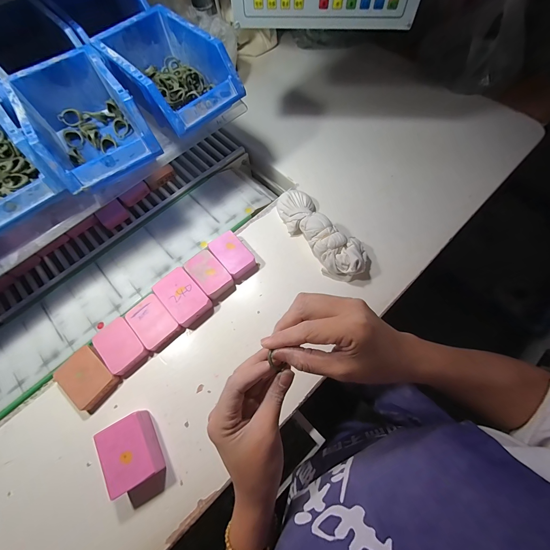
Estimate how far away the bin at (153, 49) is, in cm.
38.4
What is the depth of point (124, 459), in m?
0.302
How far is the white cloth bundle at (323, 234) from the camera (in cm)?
42.7
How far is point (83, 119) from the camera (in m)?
0.321
